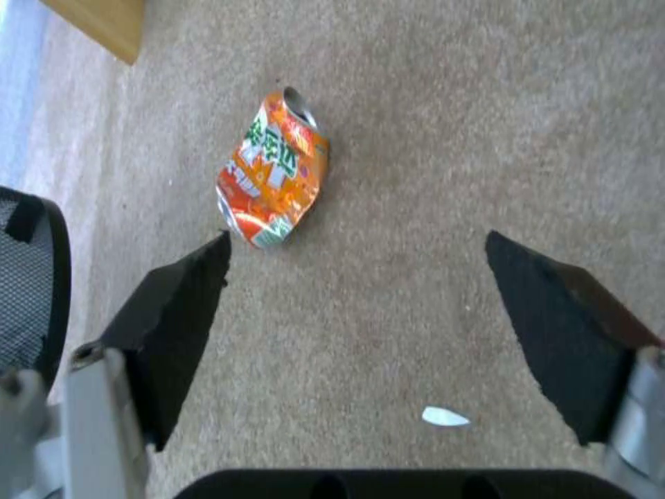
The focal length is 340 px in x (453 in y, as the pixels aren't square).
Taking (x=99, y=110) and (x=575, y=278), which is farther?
(x=99, y=110)

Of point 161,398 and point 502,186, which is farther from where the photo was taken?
point 502,186

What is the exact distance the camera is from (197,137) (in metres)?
0.43

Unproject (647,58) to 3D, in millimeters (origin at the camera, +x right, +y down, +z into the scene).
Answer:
(186, -84, 197)

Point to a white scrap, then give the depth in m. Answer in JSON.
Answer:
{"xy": [446, 417], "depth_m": 0.219}

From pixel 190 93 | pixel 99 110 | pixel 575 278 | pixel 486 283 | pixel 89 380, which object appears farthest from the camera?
pixel 99 110

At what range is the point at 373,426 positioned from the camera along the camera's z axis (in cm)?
24.4

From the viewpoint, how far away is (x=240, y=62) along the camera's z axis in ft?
1.35

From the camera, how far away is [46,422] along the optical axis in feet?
0.24

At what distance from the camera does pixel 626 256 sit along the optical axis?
0.18 meters

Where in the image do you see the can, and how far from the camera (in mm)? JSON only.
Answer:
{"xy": [271, 178], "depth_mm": 303}

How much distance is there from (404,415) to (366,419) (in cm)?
3.0

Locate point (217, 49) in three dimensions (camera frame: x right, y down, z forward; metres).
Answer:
(-0.152, -0.196, 0.444)

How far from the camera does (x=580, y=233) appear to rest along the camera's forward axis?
199mm

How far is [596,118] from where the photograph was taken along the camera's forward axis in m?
0.21

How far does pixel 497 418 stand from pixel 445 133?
153 mm

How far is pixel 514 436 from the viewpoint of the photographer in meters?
0.20

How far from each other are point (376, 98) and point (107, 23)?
1.752 feet

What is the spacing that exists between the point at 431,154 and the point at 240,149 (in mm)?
174
